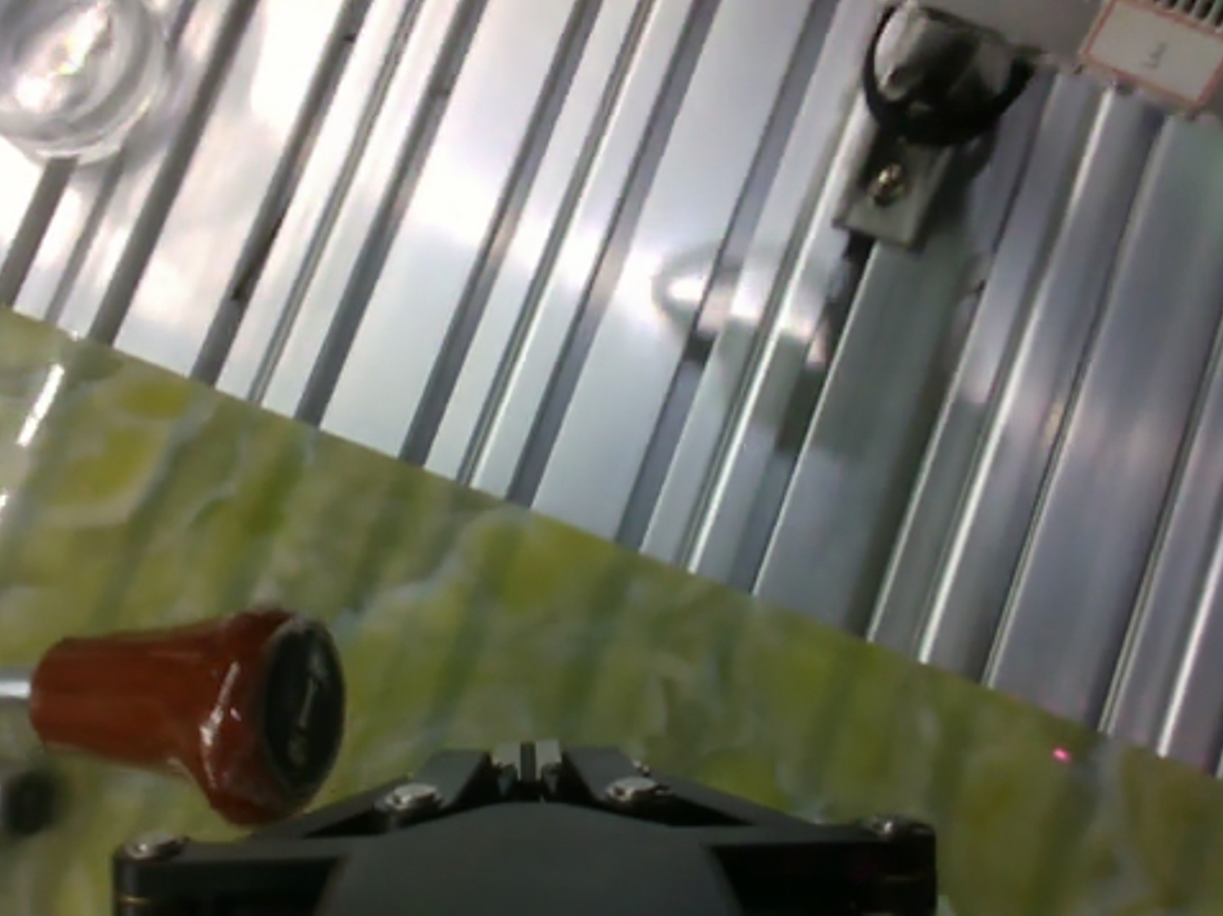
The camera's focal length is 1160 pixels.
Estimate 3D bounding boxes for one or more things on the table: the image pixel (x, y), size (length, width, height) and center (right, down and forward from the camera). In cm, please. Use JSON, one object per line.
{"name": "metal bracket", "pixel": [890, 196], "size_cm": [3.2, 2.9, 1.8], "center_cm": [9.6, -9.0, 40.3]}

